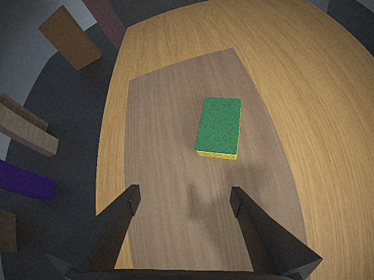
> Say which is more distant from the camera: the spot at [83, 80] or the sponge @ [219, 128]. Return JSON.
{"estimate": "spot at [83, 80]"}
> I want to know how far the spot at [216, 25] is from the camera. In mm, please. A rough figure will do. Return JSON.
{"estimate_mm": 456}
> please estimate depth for the spot at [304, 75]
In mm, please. A rough figure will do. Return JSON.
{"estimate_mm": 294}
